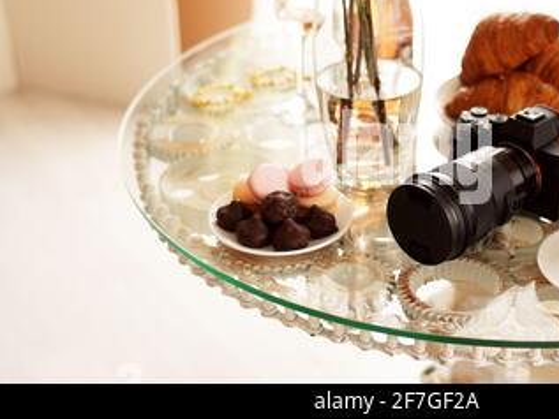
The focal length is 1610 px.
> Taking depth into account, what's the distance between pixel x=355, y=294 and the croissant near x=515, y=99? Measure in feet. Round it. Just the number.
1
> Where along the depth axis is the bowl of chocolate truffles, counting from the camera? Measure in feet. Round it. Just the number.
5
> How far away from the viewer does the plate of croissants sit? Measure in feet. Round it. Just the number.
6
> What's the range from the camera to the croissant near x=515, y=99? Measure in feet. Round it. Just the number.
6
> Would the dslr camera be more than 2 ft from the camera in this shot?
Yep.
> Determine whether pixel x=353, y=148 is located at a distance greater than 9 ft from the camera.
Nope.
